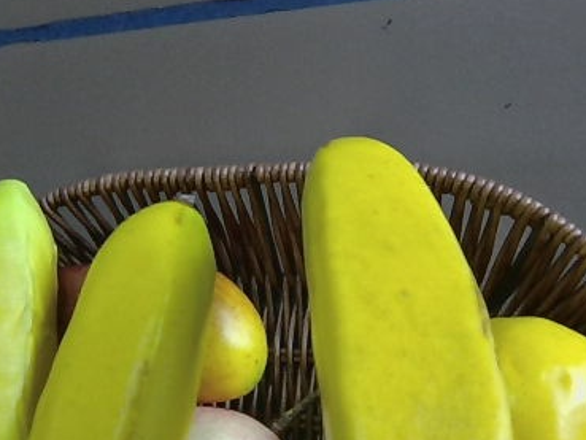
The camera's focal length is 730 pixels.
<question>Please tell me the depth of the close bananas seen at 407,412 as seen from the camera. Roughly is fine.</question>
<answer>That's 12 cm.</answer>
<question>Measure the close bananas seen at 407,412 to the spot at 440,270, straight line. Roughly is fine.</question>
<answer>Straight line: 3 cm.</answer>
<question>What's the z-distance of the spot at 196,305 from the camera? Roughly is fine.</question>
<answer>I'd estimate 22 cm.</answer>
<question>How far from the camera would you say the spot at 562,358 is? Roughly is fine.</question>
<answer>I'd estimate 21 cm.</answer>
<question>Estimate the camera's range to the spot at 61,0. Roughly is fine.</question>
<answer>Depth: 38 cm.</answer>
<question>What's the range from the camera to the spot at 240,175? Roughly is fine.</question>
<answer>Somewhere near 28 cm.</answer>
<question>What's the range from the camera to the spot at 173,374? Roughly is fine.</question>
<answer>It's roughly 21 cm from the lens.</answer>
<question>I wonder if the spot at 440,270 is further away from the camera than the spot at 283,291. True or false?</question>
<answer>False.</answer>
